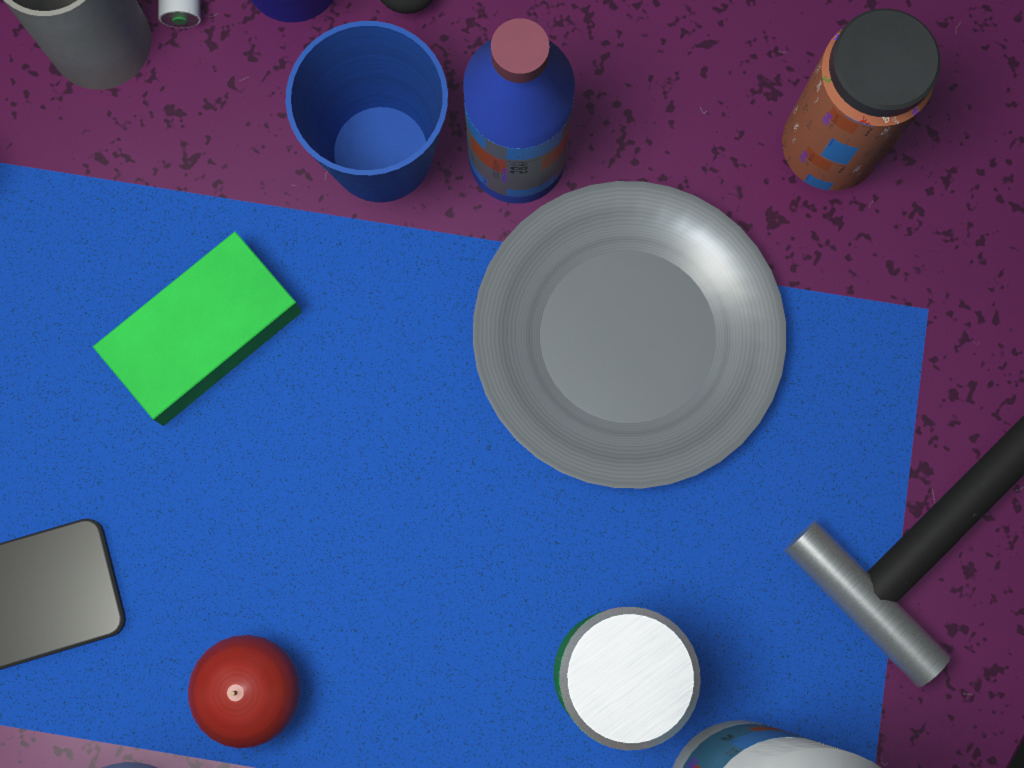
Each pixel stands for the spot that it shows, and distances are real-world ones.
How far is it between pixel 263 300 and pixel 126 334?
84mm

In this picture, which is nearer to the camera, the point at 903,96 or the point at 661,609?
the point at 903,96

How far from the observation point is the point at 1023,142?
3.096 ft

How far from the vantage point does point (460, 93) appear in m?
0.95

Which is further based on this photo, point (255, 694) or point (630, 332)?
point (630, 332)

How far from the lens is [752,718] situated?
0.88 metres

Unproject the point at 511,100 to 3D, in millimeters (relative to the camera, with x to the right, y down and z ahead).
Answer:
(0, -150, 791)

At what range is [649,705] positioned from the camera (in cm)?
77.6

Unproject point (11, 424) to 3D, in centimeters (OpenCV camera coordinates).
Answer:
(-30.6, 2.5, 91.0)

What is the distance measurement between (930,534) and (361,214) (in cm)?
39.6

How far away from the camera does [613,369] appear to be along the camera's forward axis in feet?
3.00

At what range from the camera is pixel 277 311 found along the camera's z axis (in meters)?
0.89

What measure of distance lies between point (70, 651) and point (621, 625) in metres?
0.34

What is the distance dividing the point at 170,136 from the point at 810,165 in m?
0.40

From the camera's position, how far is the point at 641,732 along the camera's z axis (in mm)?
773

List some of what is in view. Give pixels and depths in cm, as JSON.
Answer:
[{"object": "cup", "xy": [369, 107], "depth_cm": 94.0}, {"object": "hammer", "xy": [909, 560], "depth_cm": 87.3}]

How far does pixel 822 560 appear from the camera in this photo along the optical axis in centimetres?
87.2

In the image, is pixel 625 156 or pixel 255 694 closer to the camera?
pixel 255 694
